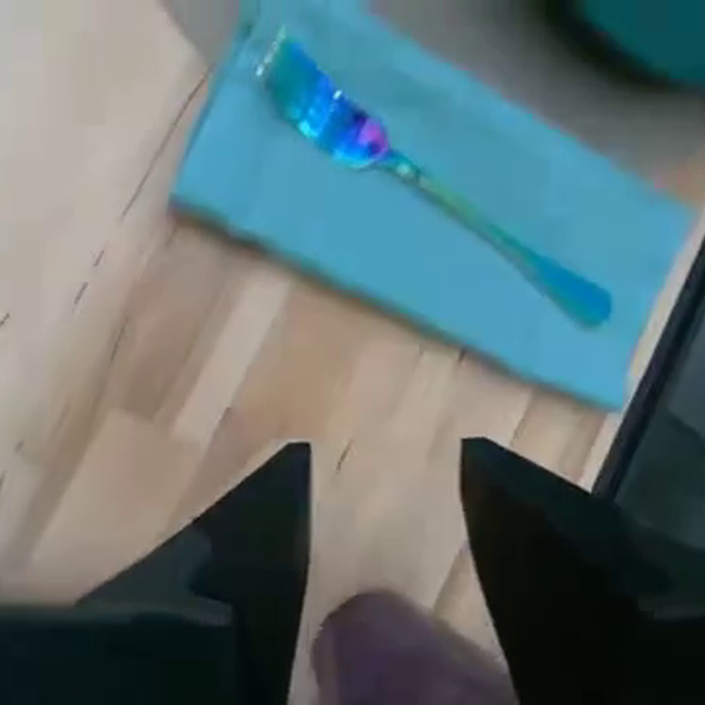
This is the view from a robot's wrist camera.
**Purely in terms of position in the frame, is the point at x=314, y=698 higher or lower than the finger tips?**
Lower.

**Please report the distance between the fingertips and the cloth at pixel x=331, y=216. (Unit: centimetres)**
18.6 cm.

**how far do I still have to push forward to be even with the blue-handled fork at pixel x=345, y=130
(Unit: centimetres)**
20.3 cm.

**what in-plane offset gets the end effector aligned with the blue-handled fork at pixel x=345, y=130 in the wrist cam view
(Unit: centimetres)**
0.4 cm left and 5.5 cm up.

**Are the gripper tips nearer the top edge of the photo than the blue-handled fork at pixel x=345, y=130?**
No.

